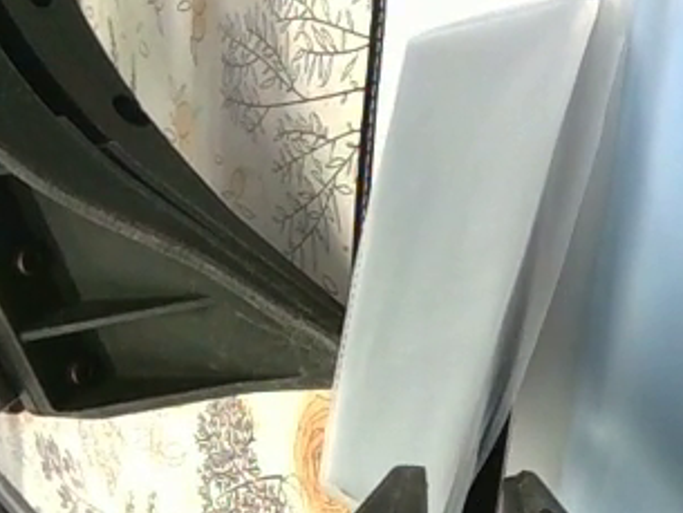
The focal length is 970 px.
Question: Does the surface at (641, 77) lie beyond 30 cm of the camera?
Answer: Nope

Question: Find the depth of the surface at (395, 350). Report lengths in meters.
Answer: Approx. 0.159 m

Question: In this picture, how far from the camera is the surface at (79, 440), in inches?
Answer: Approx. 17.3 in

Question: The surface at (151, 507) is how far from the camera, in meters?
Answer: Approx. 0.363 m

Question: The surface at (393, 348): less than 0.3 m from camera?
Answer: Yep

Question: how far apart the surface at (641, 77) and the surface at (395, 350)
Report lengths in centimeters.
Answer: Approx. 5.7 cm

